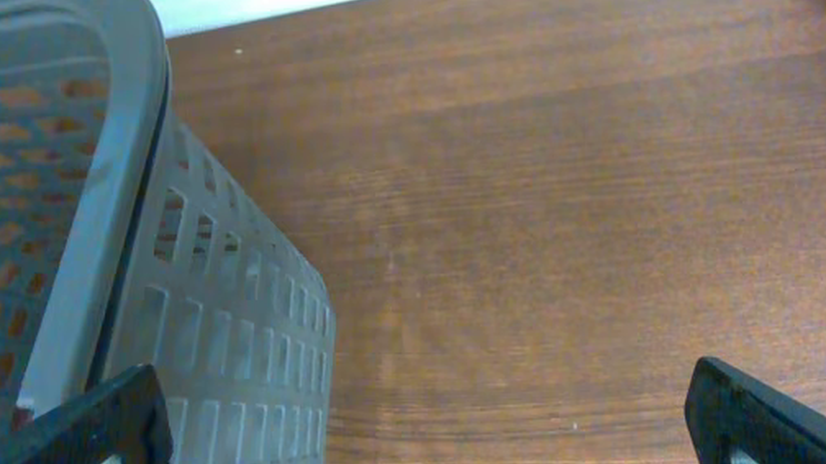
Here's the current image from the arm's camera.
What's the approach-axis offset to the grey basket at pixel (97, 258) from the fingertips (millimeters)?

Approximately 50 millimeters.

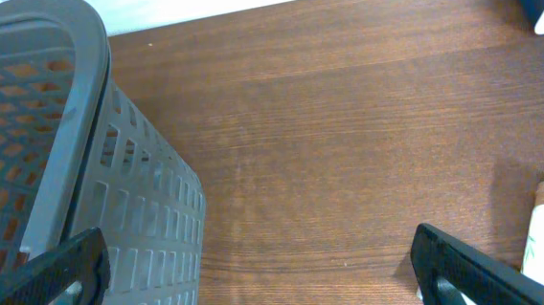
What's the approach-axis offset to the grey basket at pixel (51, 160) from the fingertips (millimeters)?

Approximately 51 millimeters.

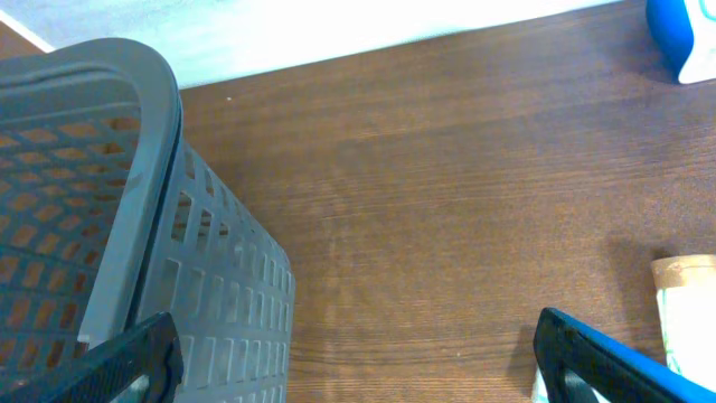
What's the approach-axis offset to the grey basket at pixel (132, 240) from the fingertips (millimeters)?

Approximately 50 millimeters.

